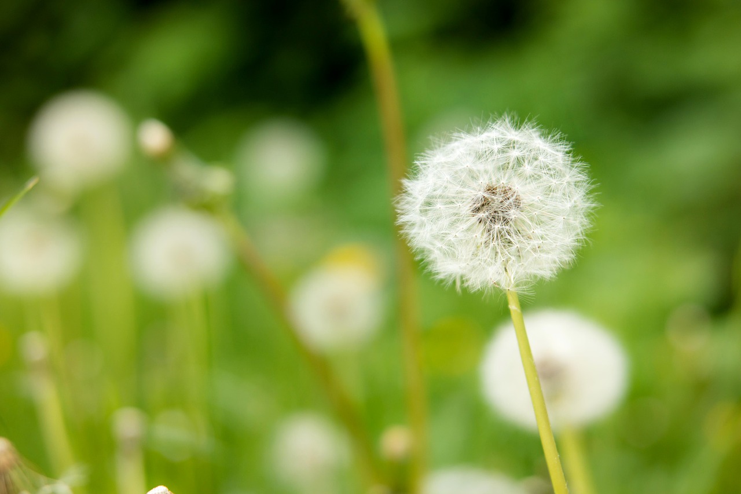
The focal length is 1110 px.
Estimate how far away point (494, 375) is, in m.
0.363
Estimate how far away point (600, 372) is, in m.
0.369
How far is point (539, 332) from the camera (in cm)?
35.0
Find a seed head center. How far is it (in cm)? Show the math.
Pixel: (495, 206)
Edge pixels: (477, 220), (516, 191)
Size in the image = sqrt((516 - 477)^2 + (220 - 191)^2) = 49 px
Actual size: about 1.1 cm
Depth = focal length * actual size / size in the image = 1110 * 1.1 / 49 = 24.9 cm
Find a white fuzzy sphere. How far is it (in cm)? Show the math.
Pixel: (497, 207)
Edge pixels: (399, 223), (589, 187)
Size in the image = sqrt((589 - 399)^2 + (223 - 187)^2) = 193 px
Actual size: about 4.4 cm
Depth = focal length * actual size / size in the image = 1110 * 4.4 / 193 = 25.3 cm
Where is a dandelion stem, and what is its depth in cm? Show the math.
Pixel: (306, 352)
Edge pixels: (222, 210), (380, 479)
Size in the image = sqrt((380 - 222)^2 + (479 - 210)^2) = 312 px
Actual size: about 9.9 cm
Depth = focal length * actual size / size in the image = 1110 * 9.9 / 312 = 35.2 cm
